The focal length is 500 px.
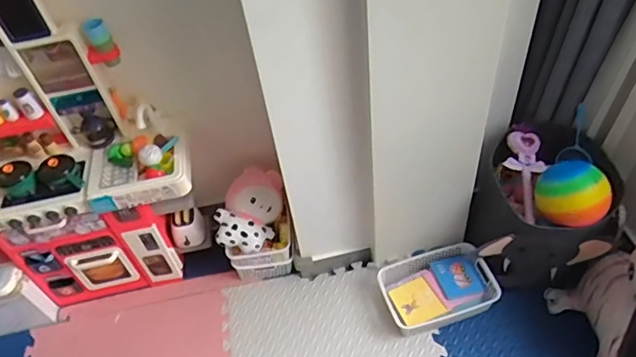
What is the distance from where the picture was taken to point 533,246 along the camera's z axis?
124.8 cm

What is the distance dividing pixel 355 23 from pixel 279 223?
755 millimetres

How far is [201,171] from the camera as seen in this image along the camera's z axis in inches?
56.81

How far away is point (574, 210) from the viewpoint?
1138mm

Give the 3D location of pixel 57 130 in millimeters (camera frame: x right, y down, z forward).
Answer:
(-640, -118, 1222)

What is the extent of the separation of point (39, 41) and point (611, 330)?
142.1 cm

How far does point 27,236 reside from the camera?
1.24m

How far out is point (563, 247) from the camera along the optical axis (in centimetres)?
122.3

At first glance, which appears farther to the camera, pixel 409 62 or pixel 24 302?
pixel 24 302

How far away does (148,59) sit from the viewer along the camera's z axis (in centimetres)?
115.7

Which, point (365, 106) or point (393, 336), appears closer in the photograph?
point (365, 106)

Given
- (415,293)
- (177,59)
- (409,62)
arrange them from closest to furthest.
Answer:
(409,62) < (177,59) < (415,293)

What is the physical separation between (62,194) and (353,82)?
0.74 metres

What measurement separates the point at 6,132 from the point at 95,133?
0.19m

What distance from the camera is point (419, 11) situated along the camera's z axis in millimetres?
861

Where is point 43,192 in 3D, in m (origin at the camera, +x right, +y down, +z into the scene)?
(-0.653, 0.032, 1.184)

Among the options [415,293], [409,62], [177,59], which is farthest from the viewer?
[415,293]

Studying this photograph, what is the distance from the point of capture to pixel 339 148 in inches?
45.28

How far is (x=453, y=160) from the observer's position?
1.28 m

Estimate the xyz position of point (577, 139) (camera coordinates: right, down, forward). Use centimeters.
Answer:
(69.5, -10.4, 133.1)

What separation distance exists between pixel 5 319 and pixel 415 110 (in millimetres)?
1259

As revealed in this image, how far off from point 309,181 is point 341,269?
38.1 cm

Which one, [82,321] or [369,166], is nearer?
[369,166]
